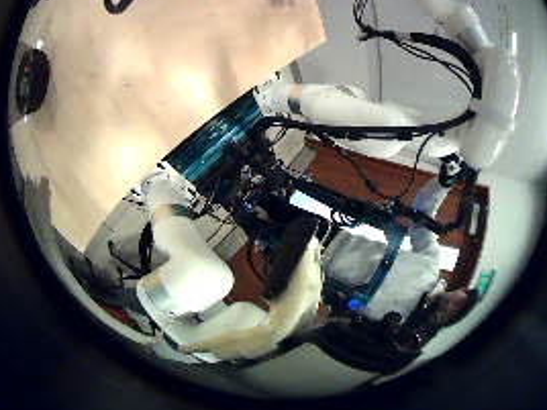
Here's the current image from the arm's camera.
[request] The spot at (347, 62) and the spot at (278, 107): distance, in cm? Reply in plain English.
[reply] Around 90.5 cm, point to point.
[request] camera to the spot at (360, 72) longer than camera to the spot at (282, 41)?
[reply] yes
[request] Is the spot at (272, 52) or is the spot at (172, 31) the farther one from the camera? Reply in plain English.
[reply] Probably the spot at (272, 52).
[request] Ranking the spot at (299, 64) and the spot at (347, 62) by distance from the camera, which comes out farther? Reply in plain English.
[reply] Looks like the spot at (299, 64).
